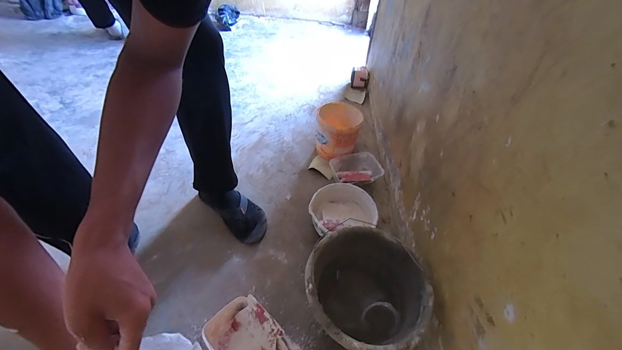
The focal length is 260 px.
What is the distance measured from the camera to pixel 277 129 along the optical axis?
3.659 ft

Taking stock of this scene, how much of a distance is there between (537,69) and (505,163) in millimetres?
128

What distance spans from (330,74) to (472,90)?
1889 millimetres

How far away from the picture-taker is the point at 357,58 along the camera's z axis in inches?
84.97

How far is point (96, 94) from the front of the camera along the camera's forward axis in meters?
1.231

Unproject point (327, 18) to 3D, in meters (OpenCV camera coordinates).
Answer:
(0.134, -1.265, 2.136)

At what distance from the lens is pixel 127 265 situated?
10.94 inches

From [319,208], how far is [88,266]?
0.592 meters

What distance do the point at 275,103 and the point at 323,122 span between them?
0.422 m

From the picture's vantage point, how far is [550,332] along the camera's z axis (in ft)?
1.007

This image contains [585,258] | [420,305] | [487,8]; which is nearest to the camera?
[585,258]

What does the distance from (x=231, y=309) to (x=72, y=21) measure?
95.88 inches

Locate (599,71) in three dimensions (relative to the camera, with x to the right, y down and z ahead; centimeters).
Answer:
(29.5, -10.6, 26.9)

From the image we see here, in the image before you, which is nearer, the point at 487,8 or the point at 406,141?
the point at 487,8

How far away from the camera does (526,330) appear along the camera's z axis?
34.1 cm

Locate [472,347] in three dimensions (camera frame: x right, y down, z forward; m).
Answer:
(0.265, 0.283, 0.433)

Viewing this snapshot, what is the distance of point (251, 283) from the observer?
0.669 metres

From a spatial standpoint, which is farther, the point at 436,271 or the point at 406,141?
the point at 406,141

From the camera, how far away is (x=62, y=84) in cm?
124.2

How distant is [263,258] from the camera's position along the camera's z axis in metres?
0.716

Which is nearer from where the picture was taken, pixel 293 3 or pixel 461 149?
pixel 461 149

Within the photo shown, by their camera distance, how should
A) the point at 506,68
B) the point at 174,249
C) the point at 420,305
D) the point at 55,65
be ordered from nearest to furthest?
1. the point at 506,68
2. the point at 420,305
3. the point at 174,249
4. the point at 55,65

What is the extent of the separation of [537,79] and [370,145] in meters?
0.753
